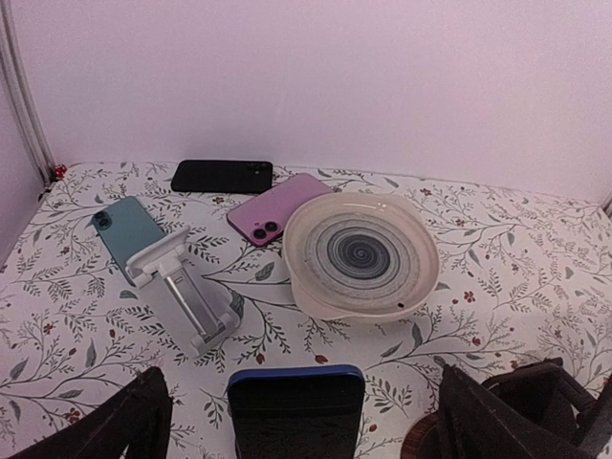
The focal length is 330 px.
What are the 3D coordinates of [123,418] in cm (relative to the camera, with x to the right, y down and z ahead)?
(-4.7, 5.0, 6.6)

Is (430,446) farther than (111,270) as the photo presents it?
No

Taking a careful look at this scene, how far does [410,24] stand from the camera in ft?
1.142

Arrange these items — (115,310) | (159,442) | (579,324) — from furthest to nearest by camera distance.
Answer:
1. (579,324)
2. (115,310)
3. (159,442)

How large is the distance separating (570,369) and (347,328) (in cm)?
29.2

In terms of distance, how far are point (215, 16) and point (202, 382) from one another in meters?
0.409

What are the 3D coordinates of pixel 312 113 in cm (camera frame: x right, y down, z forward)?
(1.3, -15.7, 44.1)

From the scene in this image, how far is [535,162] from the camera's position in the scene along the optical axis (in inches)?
19.11

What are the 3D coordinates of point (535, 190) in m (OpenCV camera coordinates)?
(0.459, -0.067, 0.531)

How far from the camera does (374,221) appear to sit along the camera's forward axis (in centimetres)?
41.3

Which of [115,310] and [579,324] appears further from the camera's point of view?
[579,324]

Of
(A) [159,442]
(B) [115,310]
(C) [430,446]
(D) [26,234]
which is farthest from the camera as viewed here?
(D) [26,234]

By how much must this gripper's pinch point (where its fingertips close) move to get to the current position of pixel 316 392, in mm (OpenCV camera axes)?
(7, 33, 56)

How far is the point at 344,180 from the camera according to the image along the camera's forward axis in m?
0.488

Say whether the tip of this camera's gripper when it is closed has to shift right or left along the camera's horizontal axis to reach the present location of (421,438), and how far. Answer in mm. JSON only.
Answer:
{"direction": "right", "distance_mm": 102}

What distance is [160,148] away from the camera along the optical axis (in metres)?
0.472

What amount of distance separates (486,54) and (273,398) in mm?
476

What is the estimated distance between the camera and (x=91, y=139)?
449 millimetres

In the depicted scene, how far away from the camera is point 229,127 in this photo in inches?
17.84

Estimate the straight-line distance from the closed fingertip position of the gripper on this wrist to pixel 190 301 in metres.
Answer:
0.202

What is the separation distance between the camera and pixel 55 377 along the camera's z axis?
0.235 metres

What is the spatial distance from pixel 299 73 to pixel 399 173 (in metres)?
0.229

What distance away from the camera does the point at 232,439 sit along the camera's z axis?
0.750ft

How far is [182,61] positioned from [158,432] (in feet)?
1.398

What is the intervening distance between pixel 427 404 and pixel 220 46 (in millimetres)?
470

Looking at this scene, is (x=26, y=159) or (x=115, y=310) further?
(x=26, y=159)

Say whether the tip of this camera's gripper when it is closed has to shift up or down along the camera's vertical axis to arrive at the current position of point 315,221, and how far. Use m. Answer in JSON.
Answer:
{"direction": "up", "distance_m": 0.056}
